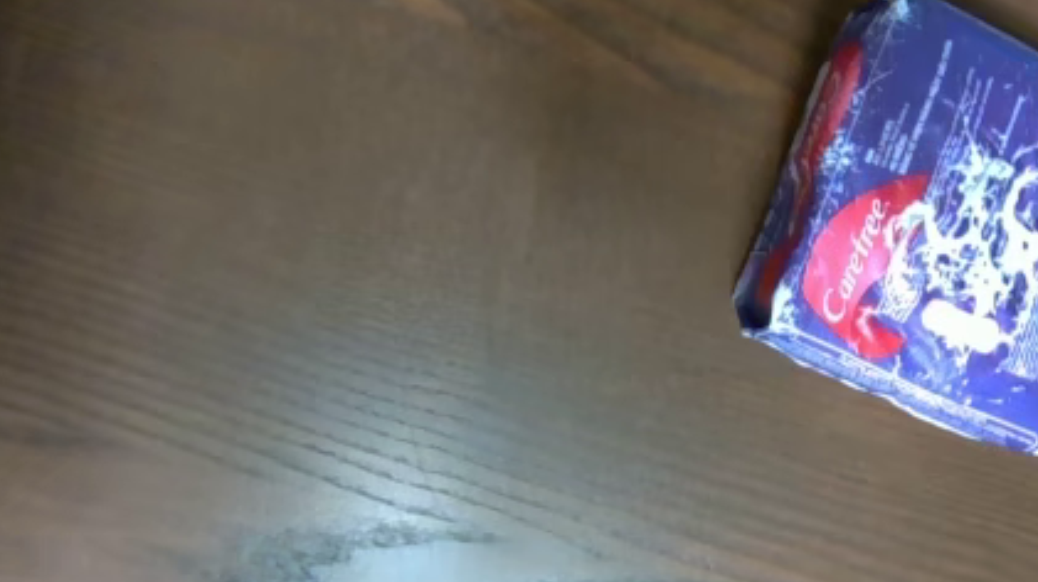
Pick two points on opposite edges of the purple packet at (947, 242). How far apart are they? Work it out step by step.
True span ≈ 12.5 cm
Opposite edges: (885, 398), (1025, 48)
Span in pixels = √((1025 - 885)² + (398 - 48)²) = 377 px
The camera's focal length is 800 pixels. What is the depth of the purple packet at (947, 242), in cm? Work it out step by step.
Distance from the camera = focal length · true span / span in pixels = 800 · 12.5 / 377 = 26.5 cm
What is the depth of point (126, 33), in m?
0.278
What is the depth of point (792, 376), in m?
0.321
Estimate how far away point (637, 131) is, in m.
0.304
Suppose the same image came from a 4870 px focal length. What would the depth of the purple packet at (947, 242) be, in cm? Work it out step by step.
Distance from the camera = focal length · true span / span in pixels = 4870 · 12.5 / 377 = 161.5 cm
